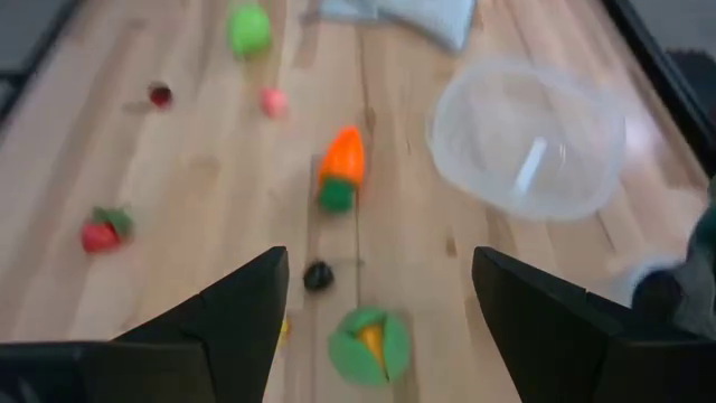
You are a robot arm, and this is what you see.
What depth would a depth sensor at the camera report for the spot at pixel [40, 33]?
A: 28.2 centimeters B: 45.0 centimeters C: 17.6 centimeters D: 71.9 centimeters
Answer: B
What depth would a depth sensor at the camera report for the spot at pixel [375, 124]?
A: 39.0 centimeters B: 26.3 centimeters
Answer: A
What depth would a depth sensor at the camera report for the spot at pixel [21, 309]?
A: 28.5 centimeters B: 14.6 centimeters
Answer: A
What depth would a depth sensor at the camera report for the spot at pixel [31, 364]?
A: 3.6 centimeters B: 1.9 centimeters
Answer: A
What depth would a depth sensor at the camera report for the spot at pixel [630, 29]?
A: 96.4 centimeters B: 196.8 centimeters C: 47.2 centimeters D: 23.1 centimeters
Answer: C
What depth would a depth sensor at the camera report for the spot at pixel [26, 222]?
A: 14.3 centimeters B: 32.1 centimeters C: 21.4 centimeters D: 48.0 centimeters
Answer: B
